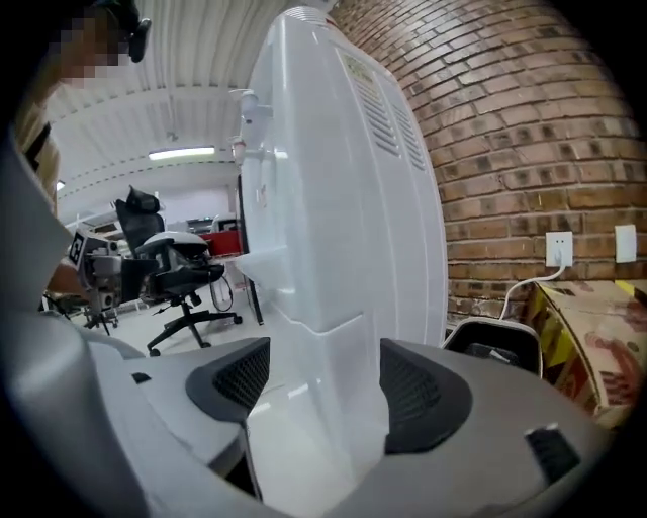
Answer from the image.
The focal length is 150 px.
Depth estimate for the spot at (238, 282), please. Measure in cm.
It's about 141.6 cm away.

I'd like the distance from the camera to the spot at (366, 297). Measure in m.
I'd say 0.117 m.

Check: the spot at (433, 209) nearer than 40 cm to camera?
Yes

